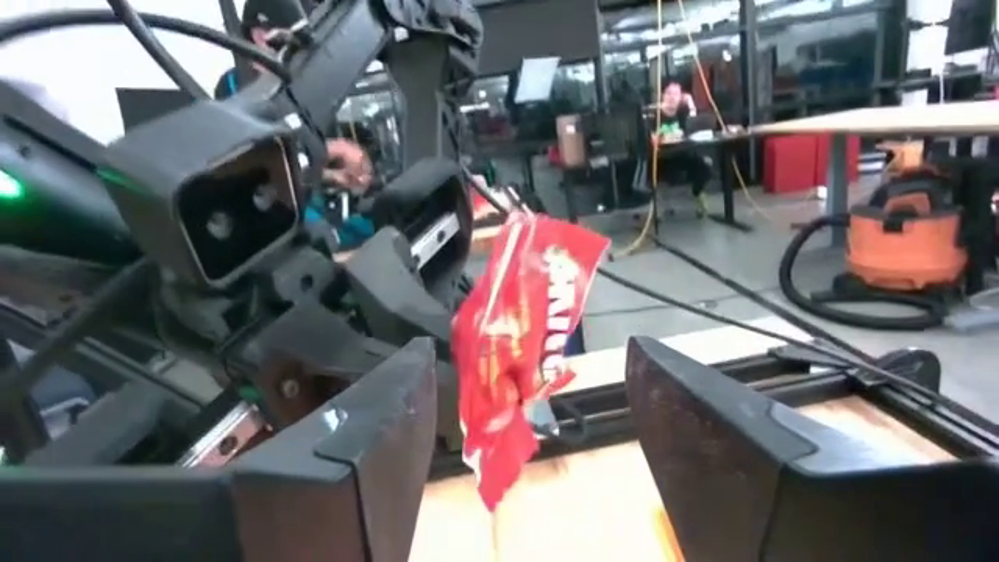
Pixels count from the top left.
Seen from the camera, the packet near (523, 352) lies at a depth of 0.13m.
